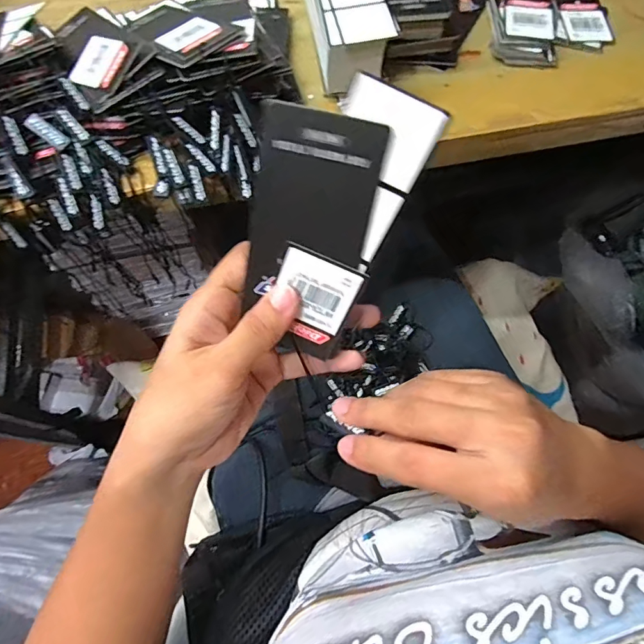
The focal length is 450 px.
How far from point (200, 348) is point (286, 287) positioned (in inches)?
1.82

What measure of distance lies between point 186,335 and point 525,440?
146 mm

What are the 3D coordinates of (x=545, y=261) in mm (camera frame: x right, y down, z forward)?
(469, -129, 955)

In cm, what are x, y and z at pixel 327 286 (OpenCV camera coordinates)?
(0.2, -1.6, 20.2)

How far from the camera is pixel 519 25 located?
33.4 cm

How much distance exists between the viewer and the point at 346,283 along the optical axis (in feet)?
0.657

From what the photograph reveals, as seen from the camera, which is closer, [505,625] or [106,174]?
[505,625]

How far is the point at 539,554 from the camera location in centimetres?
23.1

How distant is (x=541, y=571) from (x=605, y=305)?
0.705 m

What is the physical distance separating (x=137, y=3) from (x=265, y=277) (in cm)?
32.7

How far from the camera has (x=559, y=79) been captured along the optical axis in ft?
1.109

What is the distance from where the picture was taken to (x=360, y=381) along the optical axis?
419mm

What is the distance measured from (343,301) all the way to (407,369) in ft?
0.768

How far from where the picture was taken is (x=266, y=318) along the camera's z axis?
19.9cm

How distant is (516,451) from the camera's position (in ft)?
0.590

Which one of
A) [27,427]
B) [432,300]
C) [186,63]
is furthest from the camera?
[27,427]

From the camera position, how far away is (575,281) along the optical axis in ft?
2.586

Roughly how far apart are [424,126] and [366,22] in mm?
173

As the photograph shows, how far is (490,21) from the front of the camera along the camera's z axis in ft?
1.139

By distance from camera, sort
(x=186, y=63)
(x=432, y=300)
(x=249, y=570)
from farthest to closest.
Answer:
(x=432, y=300), (x=249, y=570), (x=186, y=63)

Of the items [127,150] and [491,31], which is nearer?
[127,150]

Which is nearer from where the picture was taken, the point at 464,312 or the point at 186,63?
the point at 186,63

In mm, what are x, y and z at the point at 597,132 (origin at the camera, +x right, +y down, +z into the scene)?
(210, -145, 345)
